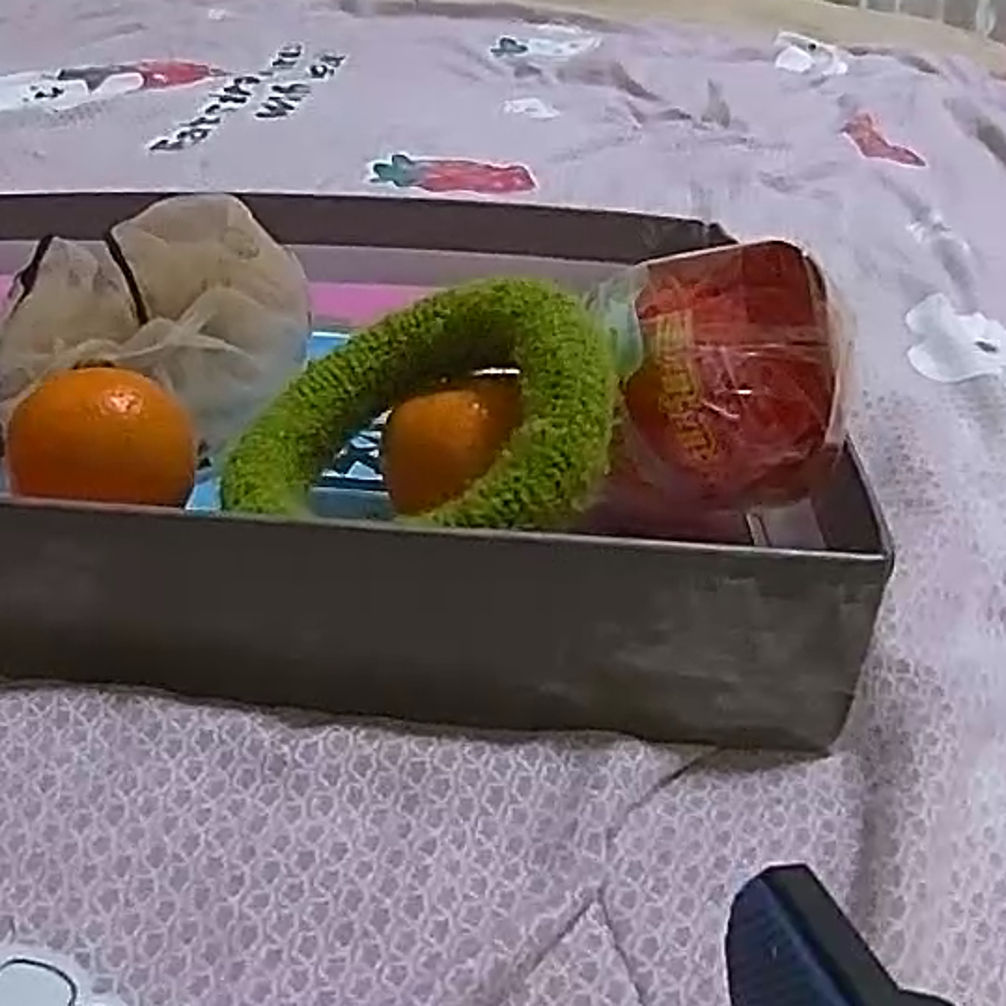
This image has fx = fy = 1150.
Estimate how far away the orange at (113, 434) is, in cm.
22.6
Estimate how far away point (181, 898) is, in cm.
16.5
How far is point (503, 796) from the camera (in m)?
0.180
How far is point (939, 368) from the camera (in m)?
0.330
